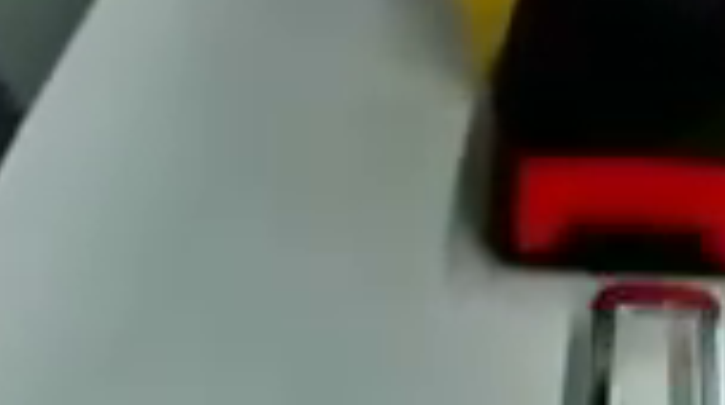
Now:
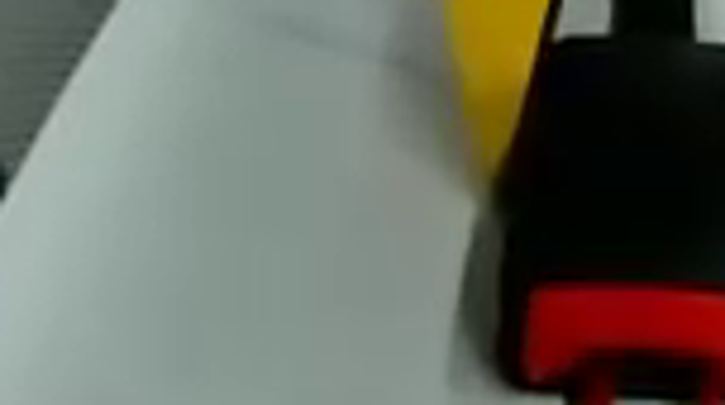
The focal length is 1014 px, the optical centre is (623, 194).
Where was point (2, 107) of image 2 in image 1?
[16, 55]
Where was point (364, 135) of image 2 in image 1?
[366, 51]
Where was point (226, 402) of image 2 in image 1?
[237, 287]
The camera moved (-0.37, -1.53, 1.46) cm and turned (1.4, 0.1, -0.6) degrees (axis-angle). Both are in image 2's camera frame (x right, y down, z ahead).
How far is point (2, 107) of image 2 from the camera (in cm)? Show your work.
Match in image 1: (16, 55)
Lens distortion: too large to triangulate
Depth by eye ≈ 30.0 cm
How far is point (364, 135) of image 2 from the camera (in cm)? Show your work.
Match in image 1: (366, 51)
Lens distortion: too large to triangulate
Depth by eye ≈ 21.3 cm
